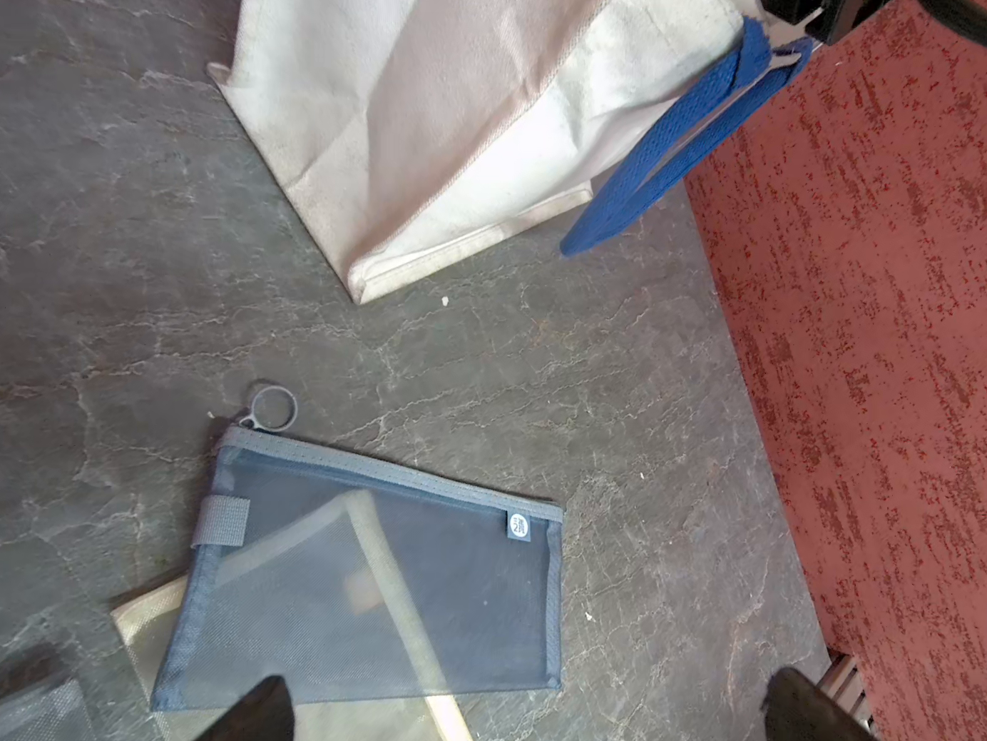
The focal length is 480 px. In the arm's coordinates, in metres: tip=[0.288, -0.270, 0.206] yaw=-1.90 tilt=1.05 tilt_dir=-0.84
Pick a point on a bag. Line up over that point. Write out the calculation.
Bag: pixel (433, 118)
Spot straight below the gripper: (277, 661)
Error right in the image: about 0.001 m
Error up in the image: about 0.230 m
Image right, in the arm's axes = (cos(yaw), sin(yaw)) = (cos(-1.90), sin(-1.90)) = (-0.323, -0.946)
Image up, in the arm's axes = (-sin(yaw), cos(yaw)) = (0.946, -0.323)
Move = error right * image right + error up * image up = 0.001 * (-0.323, -0.946) + 0.230 * (0.946, -0.323) = (0.217, -0.075) m
New position = tip + move = (0.288, -0.270) + (0.217, -0.075) = (0.505, -0.345) m
Distance to move = sqrt(0.217^2 + (-0.075)^2) = 0.230 m
Lined up before the move (within 0.02 m)? 0.230 >= 0.02, so no
